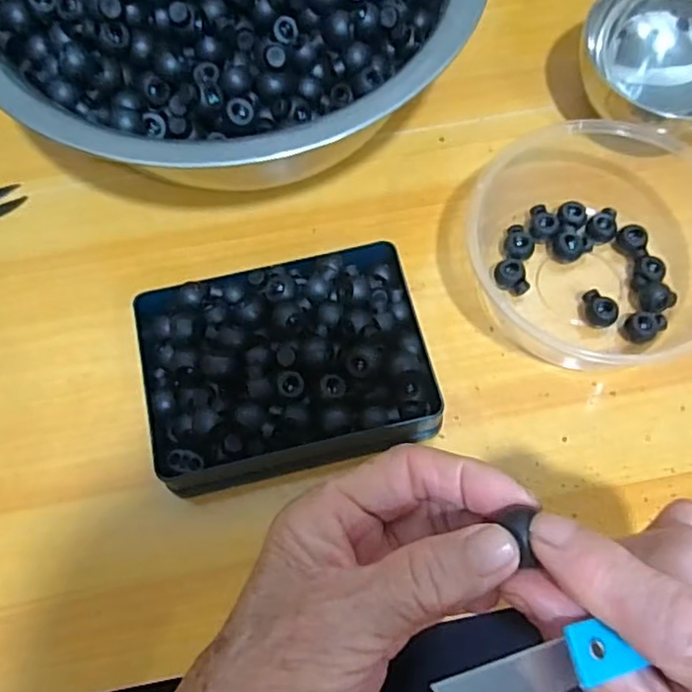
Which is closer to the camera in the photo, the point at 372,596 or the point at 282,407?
the point at 372,596

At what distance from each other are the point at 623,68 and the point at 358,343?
0.274 m

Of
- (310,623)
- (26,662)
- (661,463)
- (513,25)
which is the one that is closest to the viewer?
(310,623)

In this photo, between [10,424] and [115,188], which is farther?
[115,188]

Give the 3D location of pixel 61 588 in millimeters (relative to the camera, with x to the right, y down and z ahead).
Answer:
(-140, 120, 316)

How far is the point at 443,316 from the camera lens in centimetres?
37.3

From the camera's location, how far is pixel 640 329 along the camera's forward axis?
13.95 inches

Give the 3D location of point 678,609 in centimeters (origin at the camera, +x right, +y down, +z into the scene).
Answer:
(8.4, 6.6, 15.6)

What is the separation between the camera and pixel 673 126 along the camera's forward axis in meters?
0.393

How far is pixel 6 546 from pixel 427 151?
33.5 centimetres

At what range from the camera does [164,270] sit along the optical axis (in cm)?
39.7

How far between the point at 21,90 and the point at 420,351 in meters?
0.241

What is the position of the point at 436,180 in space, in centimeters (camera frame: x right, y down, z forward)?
(5.8, -10.5, 41.5)

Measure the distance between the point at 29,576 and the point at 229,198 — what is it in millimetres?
242

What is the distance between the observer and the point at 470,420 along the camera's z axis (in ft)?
1.142

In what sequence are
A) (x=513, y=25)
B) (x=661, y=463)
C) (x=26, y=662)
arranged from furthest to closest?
(x=513, y=25)
(x=661, y=463)
(x=26, y=662)

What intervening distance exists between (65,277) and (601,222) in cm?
32.4

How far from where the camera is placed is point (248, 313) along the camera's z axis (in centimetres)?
34.0

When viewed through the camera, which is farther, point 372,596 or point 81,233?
point 81,233

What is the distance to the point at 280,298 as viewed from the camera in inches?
13.41

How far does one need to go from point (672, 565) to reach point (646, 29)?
0.356m

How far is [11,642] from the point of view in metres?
0.308

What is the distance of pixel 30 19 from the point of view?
0.344 m
